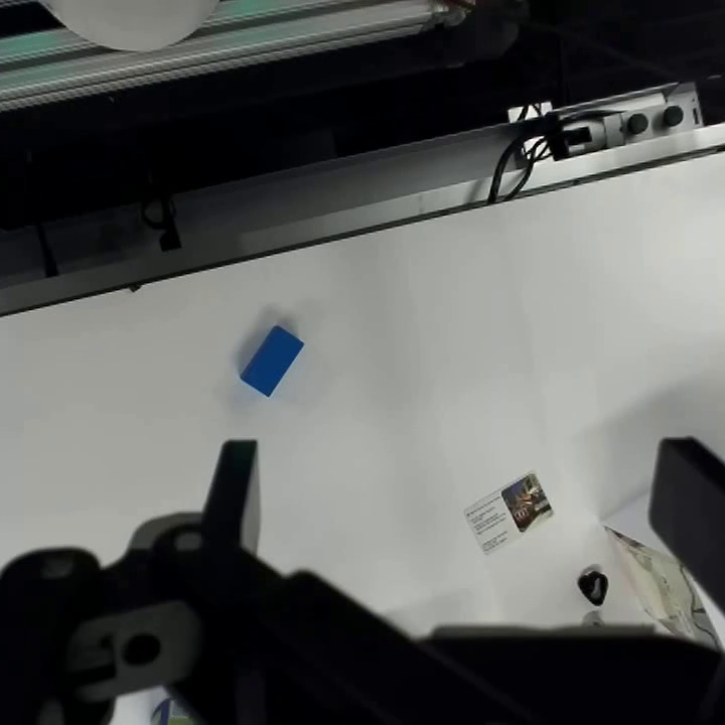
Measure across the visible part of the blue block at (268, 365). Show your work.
Real span: about 6.0 cm
Endpoints: (254, 387), (290, 332)
Apparent span = sqrt((290 - 254)^2 + (387 - 332)^2) = 66 px
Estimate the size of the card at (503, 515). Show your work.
Real span: about 8.3 cm
Endpoints: (473, 532), (545, 494)
Apparent span = sqrt((545 - 473)^2 + (532 - 494)^2) = 81 px
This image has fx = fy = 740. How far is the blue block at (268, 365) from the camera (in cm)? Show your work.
Distance = focal length * real span / apparent span = 740 * 6.0 / 66 = 67.3 cm
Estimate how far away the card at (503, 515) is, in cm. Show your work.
Distance = focal length * real span / apparent span = 740 * 8.3 / 81 = 75.8 cm
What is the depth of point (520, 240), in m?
0.72
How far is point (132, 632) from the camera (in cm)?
11.1
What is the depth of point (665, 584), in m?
0.71
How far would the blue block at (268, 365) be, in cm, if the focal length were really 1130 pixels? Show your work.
Distance = focal length * real span / apparent span = 1130 * 6.0 / 66 = 102.7 cm
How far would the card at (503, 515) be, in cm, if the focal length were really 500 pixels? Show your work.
Distance = focal length * real span / apparent span = 500 * 8.3 / 81 = 51.2 cm
